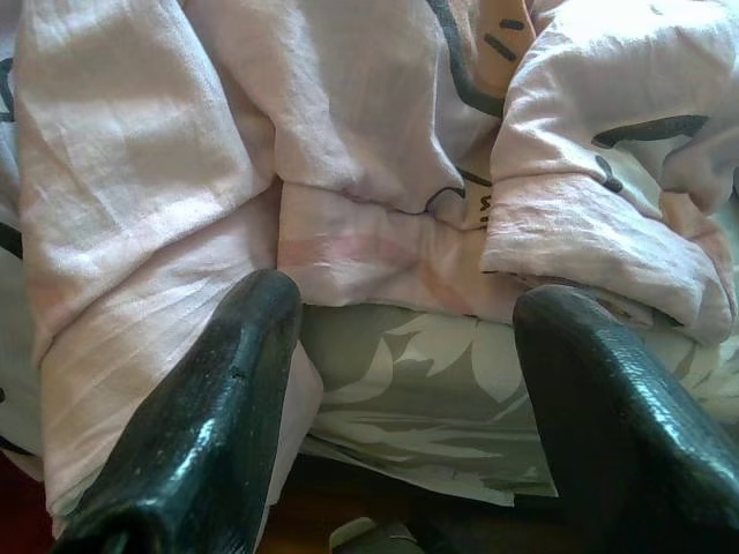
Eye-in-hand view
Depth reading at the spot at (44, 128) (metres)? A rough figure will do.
~0.15 m
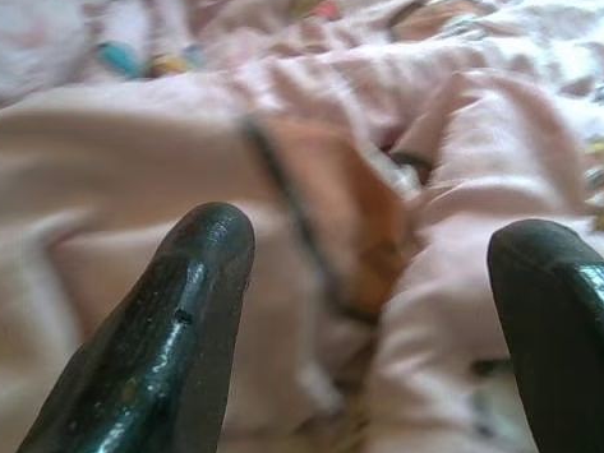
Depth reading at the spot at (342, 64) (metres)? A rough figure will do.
~0.38 m
